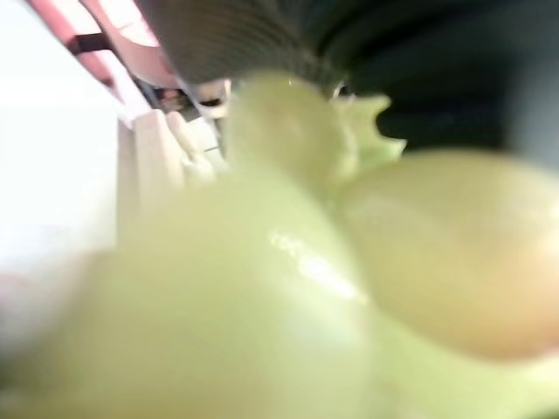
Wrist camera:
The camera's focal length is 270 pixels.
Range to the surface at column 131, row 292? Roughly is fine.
85 millimeters.
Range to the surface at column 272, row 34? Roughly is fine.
89 millimeters.
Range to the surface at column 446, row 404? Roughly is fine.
85 millimeters.
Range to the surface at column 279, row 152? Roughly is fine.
102 millimeters.
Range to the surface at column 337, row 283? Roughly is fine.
96 millimeters.
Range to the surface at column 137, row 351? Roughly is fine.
65 millimeters.
